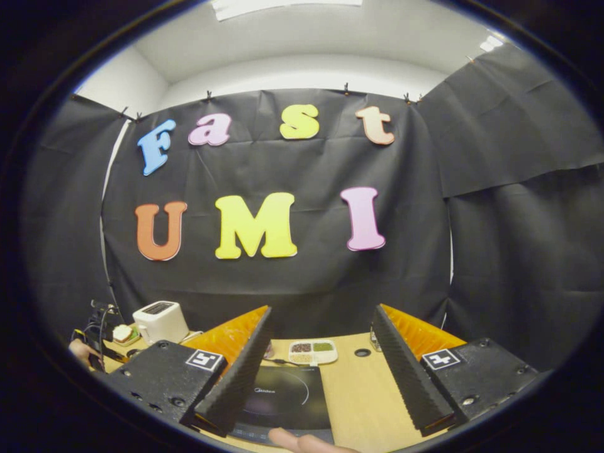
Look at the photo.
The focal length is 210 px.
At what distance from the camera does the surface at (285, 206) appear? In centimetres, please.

88.2

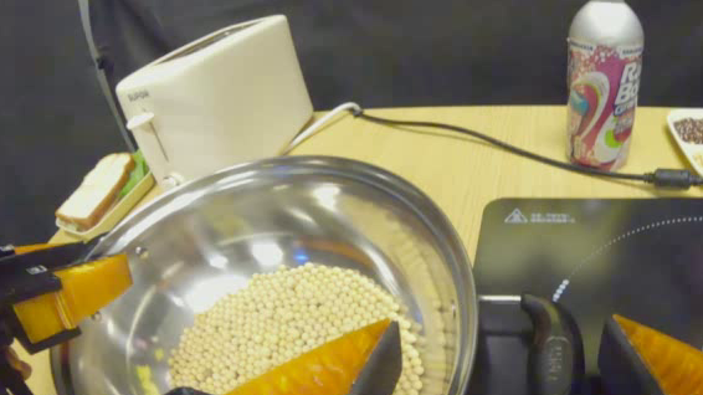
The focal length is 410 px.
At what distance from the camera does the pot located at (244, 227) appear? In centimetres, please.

28.7

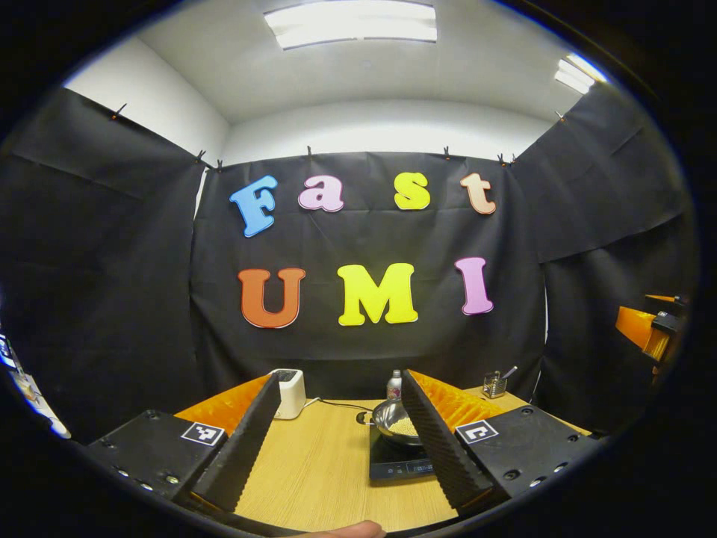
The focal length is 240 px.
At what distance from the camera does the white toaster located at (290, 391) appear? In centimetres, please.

62.0

